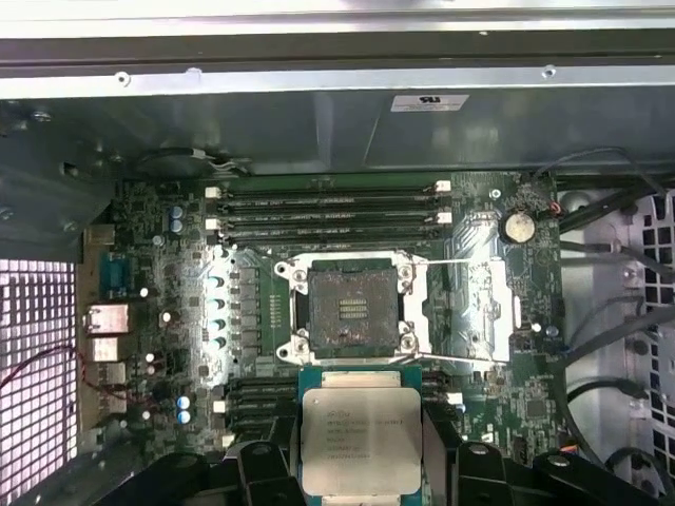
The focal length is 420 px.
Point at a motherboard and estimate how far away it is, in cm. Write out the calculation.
Position in the image: (247, 279)
Edge pixels: (92, 317), (562, 317)
Size in pixels = 562 - 92 = 470 px
Actual size ≈ 30.4 cm
Depth = focal length · actual size / size in pixels = 420 · 30.4 / 470 = 27.2 cm
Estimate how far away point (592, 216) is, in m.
0.293
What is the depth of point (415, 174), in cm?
28.3
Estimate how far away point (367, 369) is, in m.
0.158
